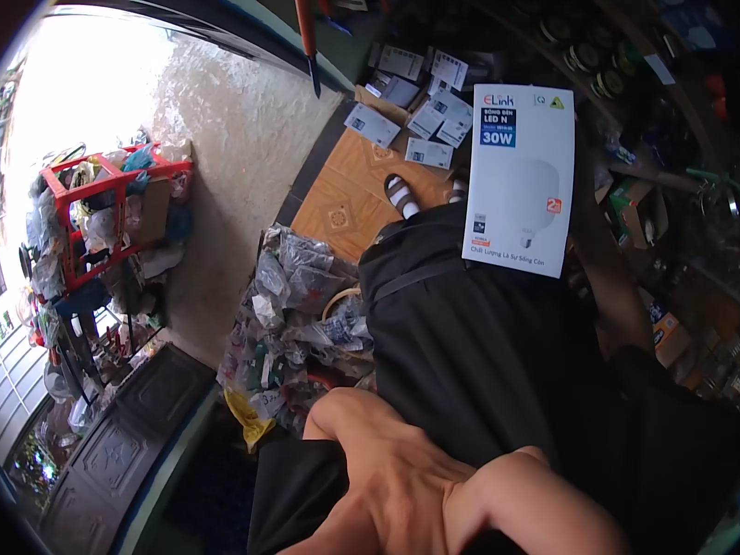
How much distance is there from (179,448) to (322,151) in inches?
79.86

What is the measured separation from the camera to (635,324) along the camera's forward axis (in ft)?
0.766

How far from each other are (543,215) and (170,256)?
6.061ft

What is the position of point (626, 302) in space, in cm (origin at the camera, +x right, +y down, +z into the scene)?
(31.8, 2.9, 24.4)

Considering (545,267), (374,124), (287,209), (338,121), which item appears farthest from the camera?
(287,209)

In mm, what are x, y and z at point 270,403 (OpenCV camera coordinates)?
(-629, 781, 1567)

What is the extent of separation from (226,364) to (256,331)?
0.526 meters

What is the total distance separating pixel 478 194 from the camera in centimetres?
24.9

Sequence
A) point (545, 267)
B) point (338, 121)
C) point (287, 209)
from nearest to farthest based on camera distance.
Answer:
1. point (545, 267)
2. point (338, 121)
3. point (287, 209)

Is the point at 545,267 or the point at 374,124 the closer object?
the point at 545,267

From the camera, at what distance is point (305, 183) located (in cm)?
129.4

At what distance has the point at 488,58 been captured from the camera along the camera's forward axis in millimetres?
629

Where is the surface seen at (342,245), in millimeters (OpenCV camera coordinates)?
(-136, -157, 1376)

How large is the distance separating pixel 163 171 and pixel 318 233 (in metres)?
0.899

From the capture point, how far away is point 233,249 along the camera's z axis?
1.583m

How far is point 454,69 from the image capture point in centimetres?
65.4

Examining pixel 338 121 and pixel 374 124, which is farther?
pixel 338 121

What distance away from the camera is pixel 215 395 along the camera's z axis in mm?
1784

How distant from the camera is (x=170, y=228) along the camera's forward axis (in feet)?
4.242

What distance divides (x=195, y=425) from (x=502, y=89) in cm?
226.9

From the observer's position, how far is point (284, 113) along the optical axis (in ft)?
3.849

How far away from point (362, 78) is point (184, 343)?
2.224 meters
